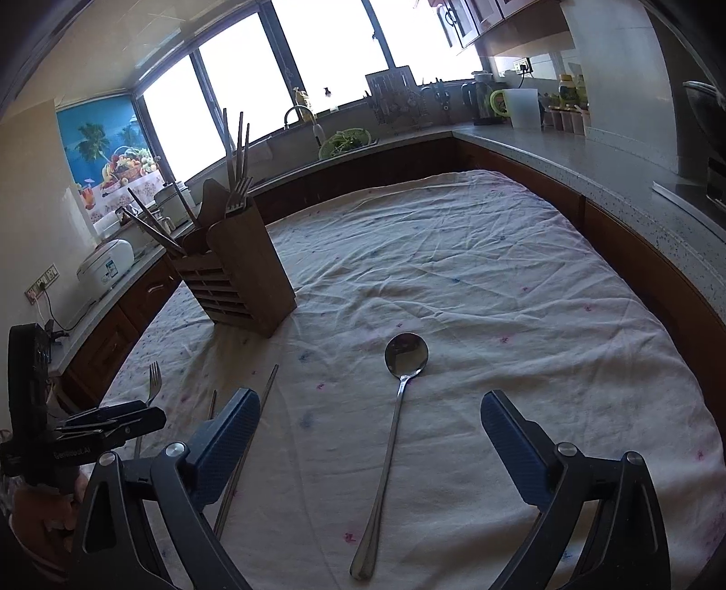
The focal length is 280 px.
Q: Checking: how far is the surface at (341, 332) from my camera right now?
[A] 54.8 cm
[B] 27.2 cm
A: B
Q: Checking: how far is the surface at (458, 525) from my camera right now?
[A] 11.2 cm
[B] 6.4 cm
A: A
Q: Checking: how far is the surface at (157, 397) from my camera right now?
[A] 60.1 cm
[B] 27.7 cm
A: B
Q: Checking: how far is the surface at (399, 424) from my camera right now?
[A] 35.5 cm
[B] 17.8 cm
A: B
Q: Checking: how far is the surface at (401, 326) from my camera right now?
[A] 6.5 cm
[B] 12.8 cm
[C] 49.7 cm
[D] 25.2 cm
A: D
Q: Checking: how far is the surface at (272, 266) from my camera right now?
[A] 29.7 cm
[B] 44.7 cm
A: A
